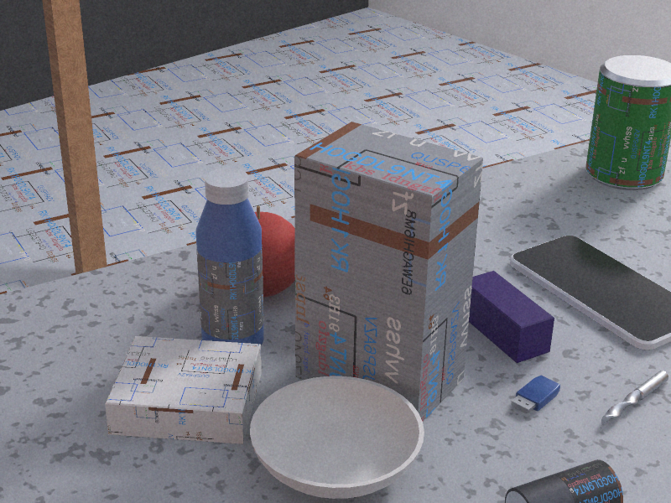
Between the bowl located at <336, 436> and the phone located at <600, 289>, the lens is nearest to the bowl.
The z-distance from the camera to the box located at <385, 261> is 67.7 centimetres.
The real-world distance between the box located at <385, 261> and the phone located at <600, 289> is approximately 25.8 centimetres.
